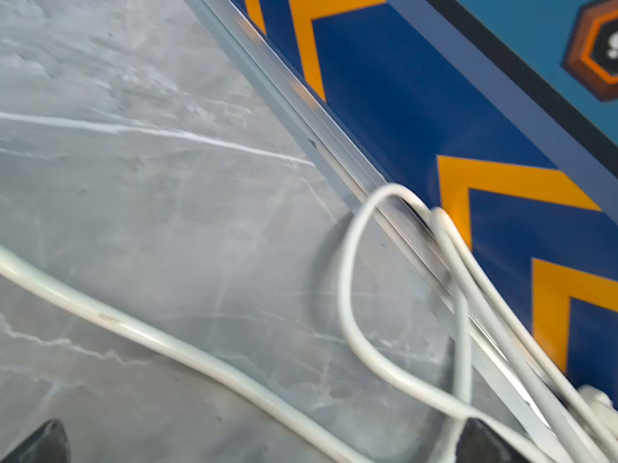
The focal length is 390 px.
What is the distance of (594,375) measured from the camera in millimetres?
263

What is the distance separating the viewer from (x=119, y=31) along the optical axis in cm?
22.9

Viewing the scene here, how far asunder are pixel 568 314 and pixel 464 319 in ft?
0.280

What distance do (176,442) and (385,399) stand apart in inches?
3.66

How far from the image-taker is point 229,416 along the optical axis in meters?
0.159

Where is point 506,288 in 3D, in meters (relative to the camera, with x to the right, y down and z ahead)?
(0.129, 0.035, 0.281)

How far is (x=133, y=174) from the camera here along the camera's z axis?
190 millimetres

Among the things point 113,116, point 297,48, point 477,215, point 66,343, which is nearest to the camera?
point 66,343

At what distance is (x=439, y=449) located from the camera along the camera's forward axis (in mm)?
181

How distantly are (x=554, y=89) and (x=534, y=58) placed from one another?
0.057ft

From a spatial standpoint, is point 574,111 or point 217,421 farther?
point 574,111

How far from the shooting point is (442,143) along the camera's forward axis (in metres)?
0.264

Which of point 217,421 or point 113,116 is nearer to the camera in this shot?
point 217,421

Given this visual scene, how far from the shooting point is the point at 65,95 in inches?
7.71

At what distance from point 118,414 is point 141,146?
12.2 cm

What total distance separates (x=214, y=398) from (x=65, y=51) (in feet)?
0.645

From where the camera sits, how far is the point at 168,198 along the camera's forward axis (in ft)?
0.627

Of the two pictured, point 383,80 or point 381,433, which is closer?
point 381,433

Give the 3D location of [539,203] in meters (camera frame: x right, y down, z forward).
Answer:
(0.128, -0.015, 0.238)

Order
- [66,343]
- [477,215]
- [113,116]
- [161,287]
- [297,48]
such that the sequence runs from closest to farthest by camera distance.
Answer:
[66,343]
[161,287]
[113,116]
[477,215]
[297,48]

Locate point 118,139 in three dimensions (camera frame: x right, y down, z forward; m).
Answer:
(-0.102, -0.045, 0.196)

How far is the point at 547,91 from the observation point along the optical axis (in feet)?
0.687
